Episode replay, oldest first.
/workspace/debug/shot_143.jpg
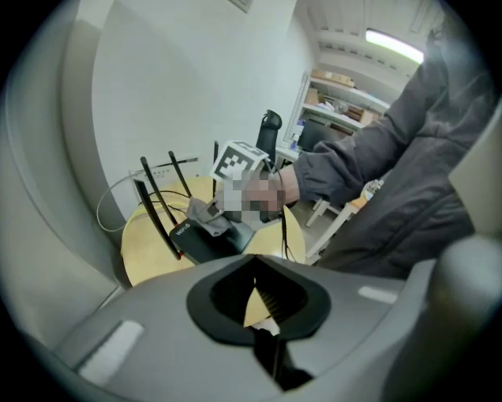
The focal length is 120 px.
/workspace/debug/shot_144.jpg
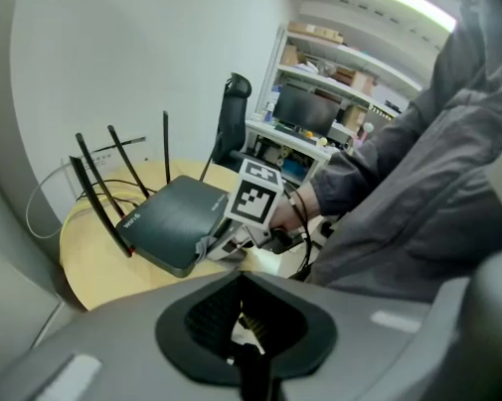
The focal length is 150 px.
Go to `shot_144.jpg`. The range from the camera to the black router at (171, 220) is 0.282 meters.
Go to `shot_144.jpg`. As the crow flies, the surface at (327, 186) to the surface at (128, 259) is 0.381 meters.
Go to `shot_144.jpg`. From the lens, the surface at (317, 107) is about 1.294 meters away.
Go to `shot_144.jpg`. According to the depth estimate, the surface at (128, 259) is 0.224 meters from the camera.
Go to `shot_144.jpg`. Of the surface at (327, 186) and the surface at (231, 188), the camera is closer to the surface at (327, 186).
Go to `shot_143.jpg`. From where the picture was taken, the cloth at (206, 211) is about 0.232 meters away.
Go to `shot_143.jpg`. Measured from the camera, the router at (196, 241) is 0.255 meters away.
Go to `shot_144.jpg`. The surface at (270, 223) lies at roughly 0.238 meters from the camera.
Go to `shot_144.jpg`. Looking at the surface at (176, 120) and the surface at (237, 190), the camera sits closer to the surface at (237, 190).
